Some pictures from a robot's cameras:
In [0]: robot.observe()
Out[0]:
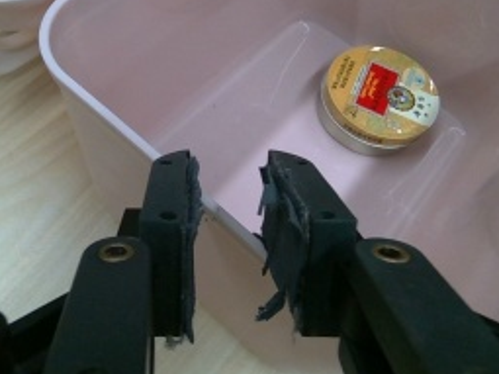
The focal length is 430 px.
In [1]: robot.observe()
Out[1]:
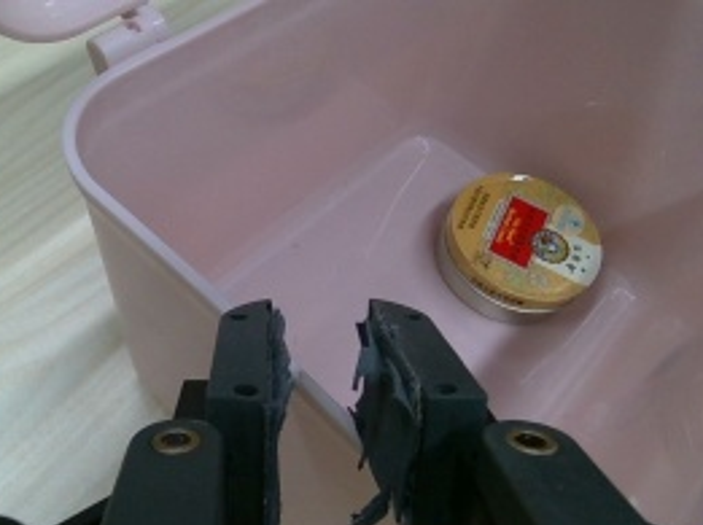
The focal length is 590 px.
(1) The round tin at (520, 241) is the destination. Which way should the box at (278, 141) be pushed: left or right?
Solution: right
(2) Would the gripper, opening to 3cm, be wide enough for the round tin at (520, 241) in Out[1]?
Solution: no
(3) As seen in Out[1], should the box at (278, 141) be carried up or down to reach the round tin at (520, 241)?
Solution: down
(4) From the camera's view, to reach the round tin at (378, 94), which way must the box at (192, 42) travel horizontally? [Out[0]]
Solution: right
